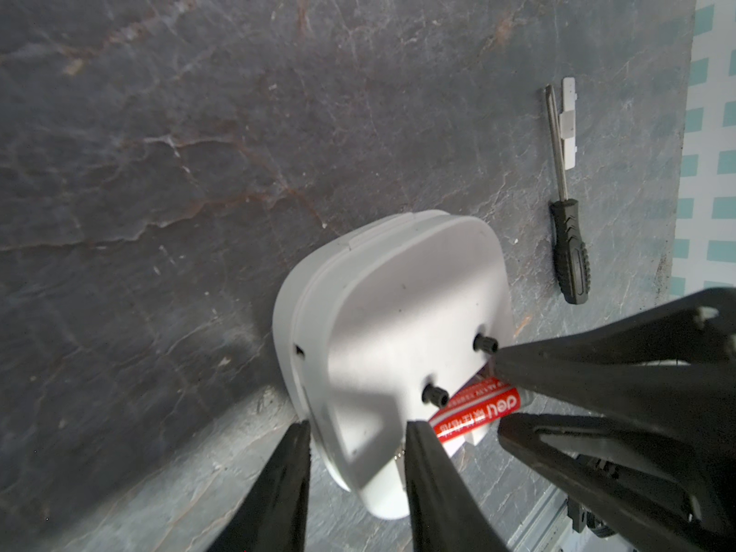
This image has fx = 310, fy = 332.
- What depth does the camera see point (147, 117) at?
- In this image, the depth of point (147, 117) is roughly 8.1 centimetres.
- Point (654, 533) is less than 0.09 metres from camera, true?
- nope
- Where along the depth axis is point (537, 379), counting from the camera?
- Point (537, 379) appears at a camera distance of 12.6 centimetres.
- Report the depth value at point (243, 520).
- The z-distance from the camera to point (243, 520) is 6.0 centimetres.
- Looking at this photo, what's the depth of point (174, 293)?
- The distance between the lens and point (174, 293) is 9.1 centimetres.
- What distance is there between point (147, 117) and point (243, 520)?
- As the crow flies, point (147, 117) to point (243, 520) is 9.5 centimetres.
